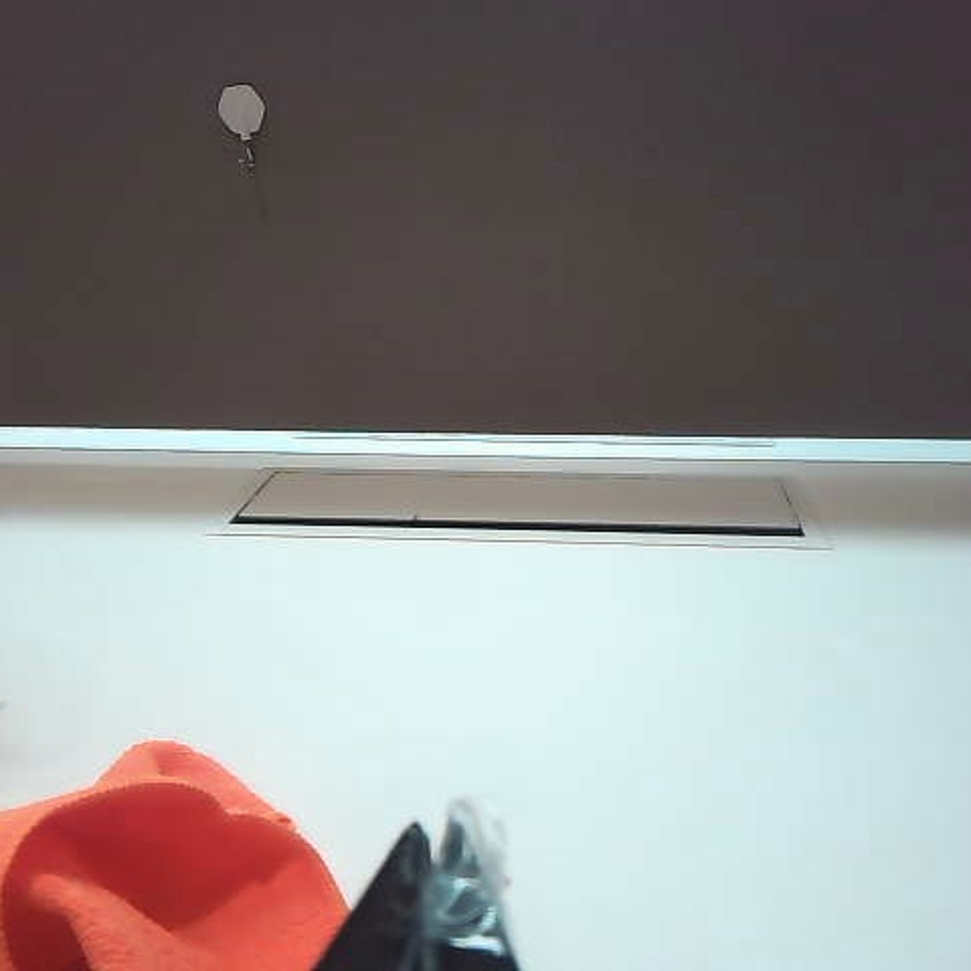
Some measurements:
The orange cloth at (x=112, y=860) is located 21.6cm from the end effector's fingertips.
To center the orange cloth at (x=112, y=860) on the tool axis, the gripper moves 11.2cm left and 15.1cm down.
